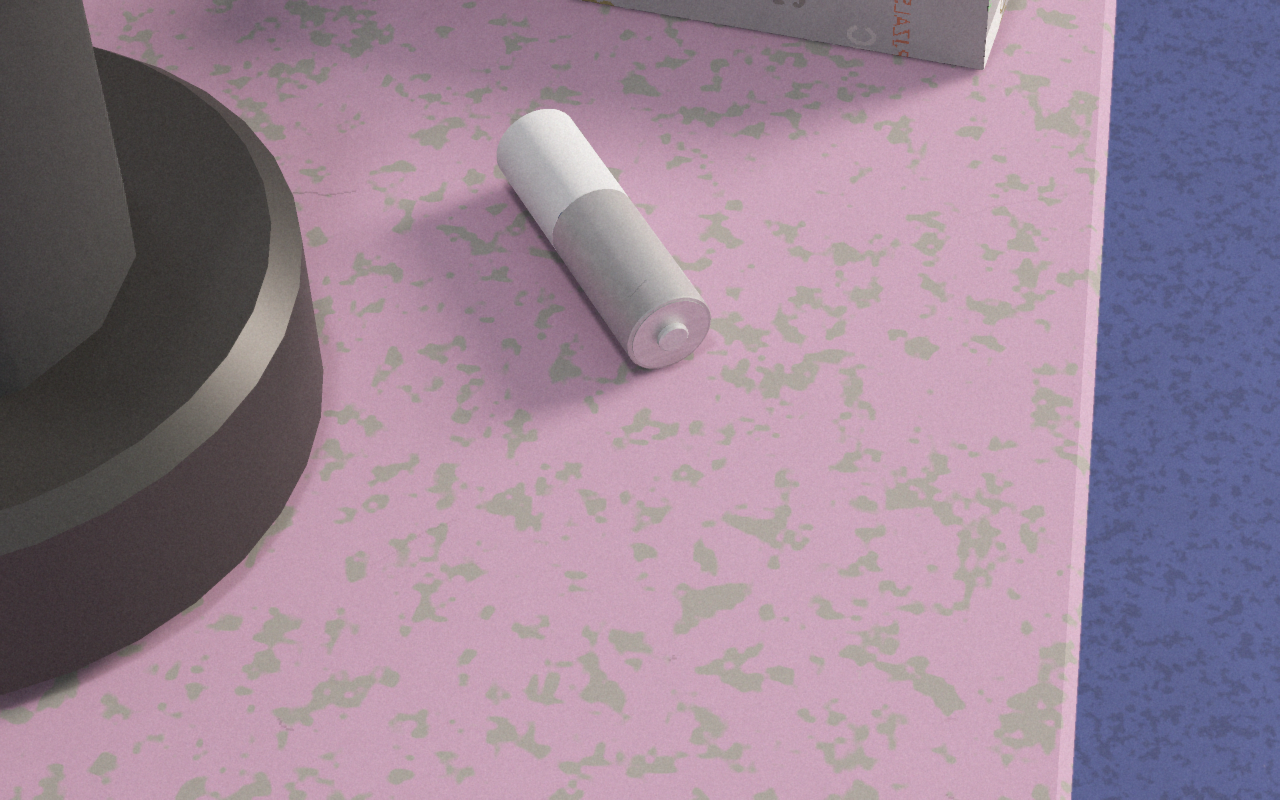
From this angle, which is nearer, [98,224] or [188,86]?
[98,224]

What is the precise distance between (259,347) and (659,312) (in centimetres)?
6.4

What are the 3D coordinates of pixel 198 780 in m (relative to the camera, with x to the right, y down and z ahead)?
(-0.060, 0.051, 0.366)

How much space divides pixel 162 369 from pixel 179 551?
1.00 inches

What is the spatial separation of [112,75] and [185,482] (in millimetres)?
80

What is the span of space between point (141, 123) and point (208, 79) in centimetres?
6.3

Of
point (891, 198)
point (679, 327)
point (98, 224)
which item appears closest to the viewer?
point (98, 224)

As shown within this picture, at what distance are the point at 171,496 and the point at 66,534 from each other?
16 mm

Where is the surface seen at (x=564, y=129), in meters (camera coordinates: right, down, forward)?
(-0.012, -0.044, 0.436)

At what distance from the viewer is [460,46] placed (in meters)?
0.47

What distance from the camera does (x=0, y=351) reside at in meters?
0.36

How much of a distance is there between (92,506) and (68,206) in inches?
1.58

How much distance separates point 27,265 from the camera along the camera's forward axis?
0.36m

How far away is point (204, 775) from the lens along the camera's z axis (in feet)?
1.20

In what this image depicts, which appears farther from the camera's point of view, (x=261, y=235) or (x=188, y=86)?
(x=188, y=86)

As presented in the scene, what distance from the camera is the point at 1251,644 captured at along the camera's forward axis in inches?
57.43

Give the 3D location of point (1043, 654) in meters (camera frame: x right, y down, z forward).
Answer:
(0.056, 0.035, 0.377)

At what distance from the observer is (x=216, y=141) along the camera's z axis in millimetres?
404

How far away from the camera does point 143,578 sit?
37.2 centimetres

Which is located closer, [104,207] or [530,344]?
[104,207]

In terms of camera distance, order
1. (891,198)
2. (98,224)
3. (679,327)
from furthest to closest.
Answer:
(891,198)
(679,327)
(98,224)

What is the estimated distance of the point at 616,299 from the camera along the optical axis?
412mm

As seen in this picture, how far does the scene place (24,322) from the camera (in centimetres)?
36.3
